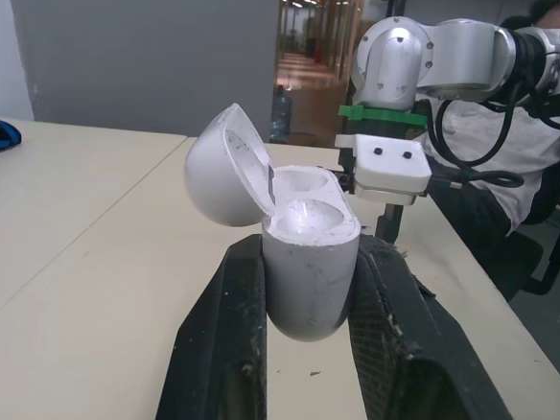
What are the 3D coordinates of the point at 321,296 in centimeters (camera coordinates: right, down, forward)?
(0.8, 1.7, 7.6)

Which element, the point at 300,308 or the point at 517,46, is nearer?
the point at 300,308

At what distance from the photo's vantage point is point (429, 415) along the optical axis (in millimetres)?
61

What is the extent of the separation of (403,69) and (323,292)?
262 millimetres

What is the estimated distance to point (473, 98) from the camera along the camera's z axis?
307 mm

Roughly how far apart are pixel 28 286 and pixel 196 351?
0.897ft

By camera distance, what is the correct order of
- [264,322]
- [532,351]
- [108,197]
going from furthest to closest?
[108,197] > [532,351] > [264,322]

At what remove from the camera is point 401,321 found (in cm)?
6.2

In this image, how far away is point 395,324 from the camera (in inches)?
2.45

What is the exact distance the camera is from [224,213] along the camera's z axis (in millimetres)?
80

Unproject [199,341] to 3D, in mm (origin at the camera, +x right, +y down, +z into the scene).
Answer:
(-13, 21, 61)

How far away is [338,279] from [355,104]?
0.267 metres

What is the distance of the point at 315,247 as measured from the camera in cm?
7.0

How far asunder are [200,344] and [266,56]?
735 millimetres

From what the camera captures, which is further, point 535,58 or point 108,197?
point 108,197

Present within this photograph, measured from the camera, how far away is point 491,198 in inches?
38.11

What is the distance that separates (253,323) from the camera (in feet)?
0.205

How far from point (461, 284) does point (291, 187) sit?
10.25 inches

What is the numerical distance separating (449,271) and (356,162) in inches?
4.73

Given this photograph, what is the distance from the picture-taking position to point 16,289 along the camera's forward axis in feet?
0.878

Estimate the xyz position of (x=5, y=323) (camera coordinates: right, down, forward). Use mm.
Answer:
(-174, 72, 237)

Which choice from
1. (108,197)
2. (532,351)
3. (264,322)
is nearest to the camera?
(264,322)
